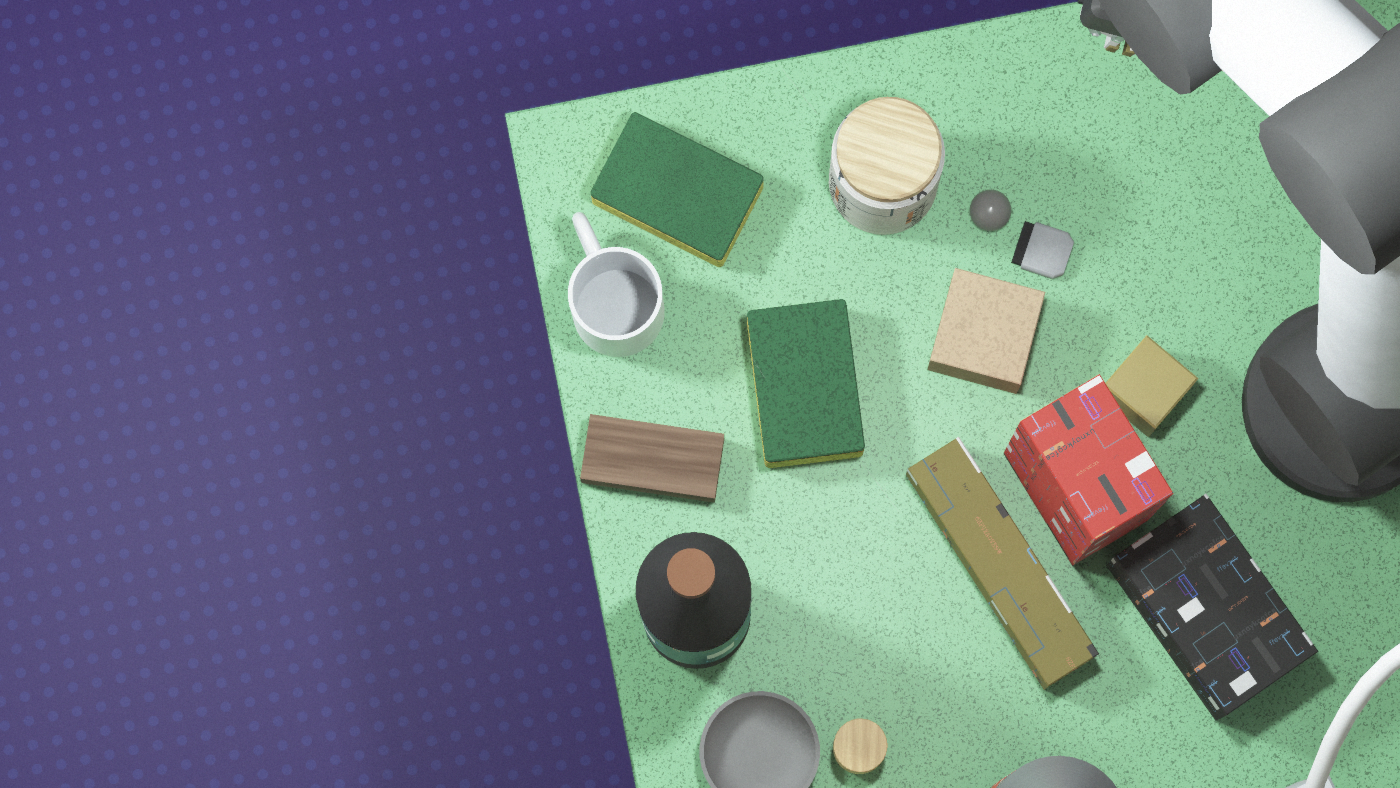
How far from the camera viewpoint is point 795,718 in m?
2.59

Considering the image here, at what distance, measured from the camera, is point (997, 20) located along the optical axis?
2677mm

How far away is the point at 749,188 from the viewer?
2.63 m

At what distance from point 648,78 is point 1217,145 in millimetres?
978

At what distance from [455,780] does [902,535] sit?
0.93 meters

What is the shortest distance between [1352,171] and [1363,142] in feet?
0.06

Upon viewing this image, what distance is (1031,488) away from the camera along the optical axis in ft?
8.51

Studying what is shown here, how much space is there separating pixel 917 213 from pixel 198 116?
1.13 meters

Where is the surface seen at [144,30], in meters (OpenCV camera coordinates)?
(-0.531, -0.347, 3.549)

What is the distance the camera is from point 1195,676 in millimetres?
2559

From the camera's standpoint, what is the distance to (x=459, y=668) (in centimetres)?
345.6

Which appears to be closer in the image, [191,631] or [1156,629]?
[1156,629]

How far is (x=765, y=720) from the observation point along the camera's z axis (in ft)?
8.53

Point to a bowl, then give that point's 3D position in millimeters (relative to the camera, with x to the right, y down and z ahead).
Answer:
(759, 743), at (42, 244, 2598)

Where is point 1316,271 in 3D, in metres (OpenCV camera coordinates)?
(0.439, -0.087, 2.647)

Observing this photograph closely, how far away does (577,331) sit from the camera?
8.673 feet

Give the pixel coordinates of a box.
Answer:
[1001,563]

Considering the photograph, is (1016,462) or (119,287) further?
(119,287)
